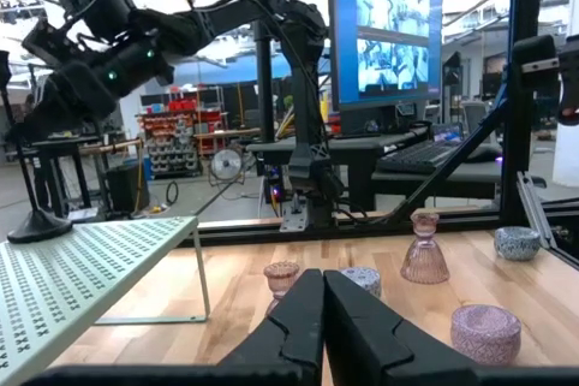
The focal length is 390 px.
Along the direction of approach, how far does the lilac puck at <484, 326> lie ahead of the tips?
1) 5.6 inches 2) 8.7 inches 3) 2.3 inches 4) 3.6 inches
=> 2
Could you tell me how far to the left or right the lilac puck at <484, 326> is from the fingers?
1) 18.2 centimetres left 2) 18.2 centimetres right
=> 2
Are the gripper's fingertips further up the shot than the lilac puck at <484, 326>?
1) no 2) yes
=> 2
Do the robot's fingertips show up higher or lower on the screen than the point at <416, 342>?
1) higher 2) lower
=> 1
